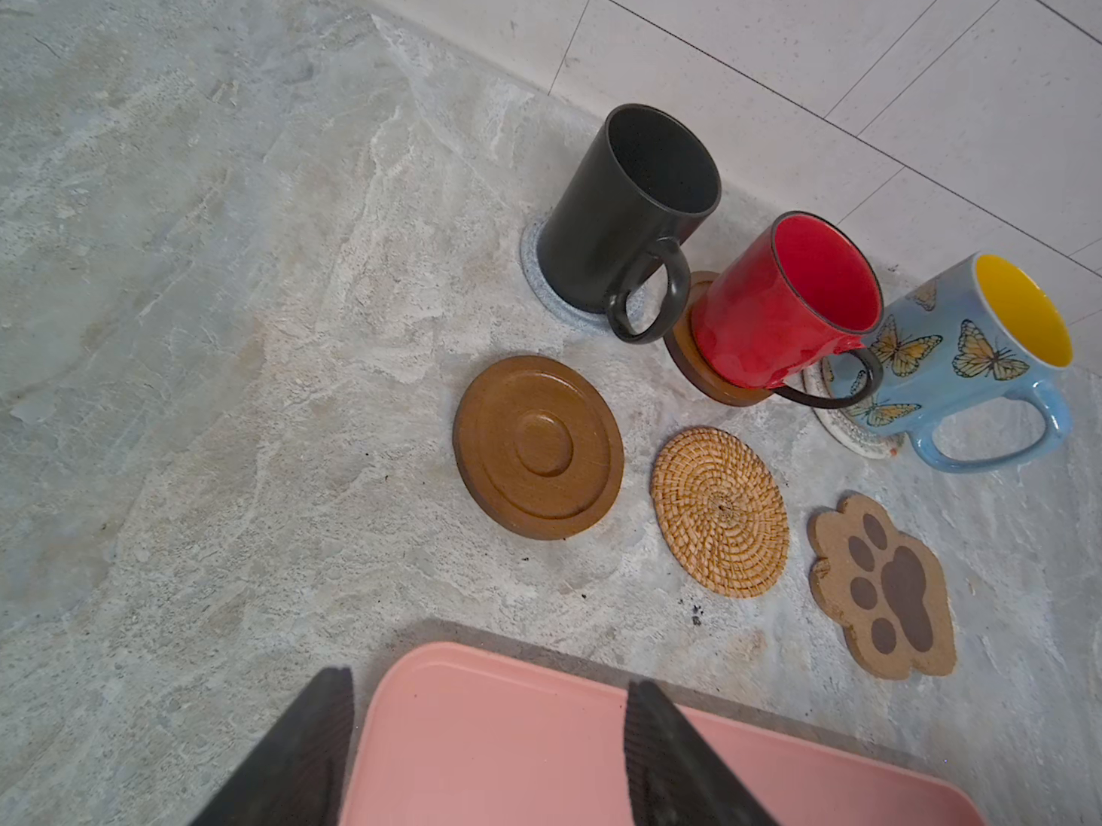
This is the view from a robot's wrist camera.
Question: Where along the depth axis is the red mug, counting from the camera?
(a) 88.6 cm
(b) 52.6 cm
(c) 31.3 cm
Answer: c

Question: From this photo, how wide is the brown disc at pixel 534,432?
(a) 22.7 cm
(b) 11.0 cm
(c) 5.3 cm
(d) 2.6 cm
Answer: b

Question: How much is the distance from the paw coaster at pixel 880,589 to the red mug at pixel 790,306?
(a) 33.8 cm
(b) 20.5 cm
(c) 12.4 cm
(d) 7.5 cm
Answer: b

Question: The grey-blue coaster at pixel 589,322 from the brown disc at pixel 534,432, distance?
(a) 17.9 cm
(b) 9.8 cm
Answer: b

